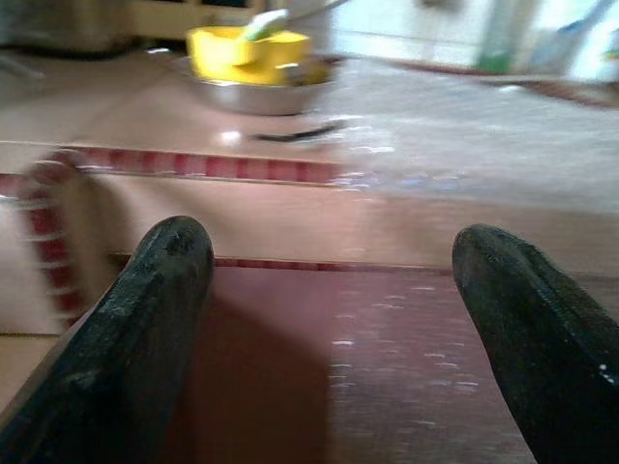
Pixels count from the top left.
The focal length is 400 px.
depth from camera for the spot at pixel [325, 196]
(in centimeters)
26.5 centimeters
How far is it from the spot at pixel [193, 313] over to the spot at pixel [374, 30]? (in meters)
0.775 meters
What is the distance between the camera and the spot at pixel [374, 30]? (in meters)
0.735 meters
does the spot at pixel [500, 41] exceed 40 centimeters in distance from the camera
yep
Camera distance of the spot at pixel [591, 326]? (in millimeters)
62 millimeters
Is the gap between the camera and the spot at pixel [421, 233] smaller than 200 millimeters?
nope
